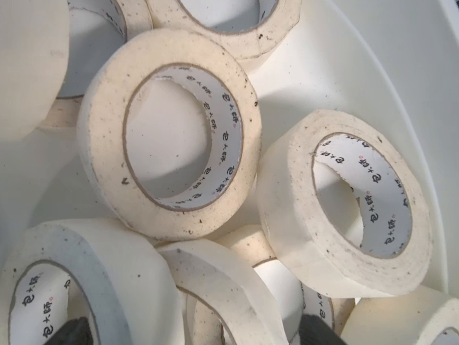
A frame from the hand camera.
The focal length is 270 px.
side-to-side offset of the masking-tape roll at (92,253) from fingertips Left: 46 mm
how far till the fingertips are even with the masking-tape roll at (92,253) 25 mm
